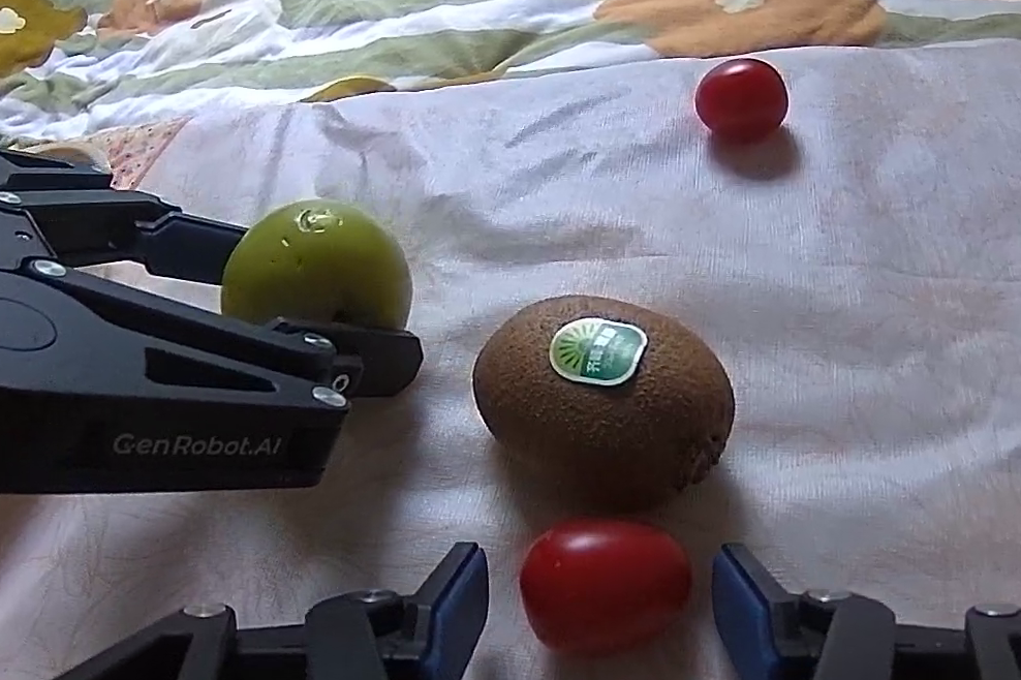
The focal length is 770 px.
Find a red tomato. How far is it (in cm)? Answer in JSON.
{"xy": [606, 584], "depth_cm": 14.6}
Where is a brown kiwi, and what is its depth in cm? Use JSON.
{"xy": [635, 444], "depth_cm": 16.2}
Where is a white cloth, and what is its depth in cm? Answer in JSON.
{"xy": [973, 304], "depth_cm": 20.5}
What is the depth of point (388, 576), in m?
0.178
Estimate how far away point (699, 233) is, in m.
0.235
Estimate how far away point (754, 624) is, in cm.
10.6
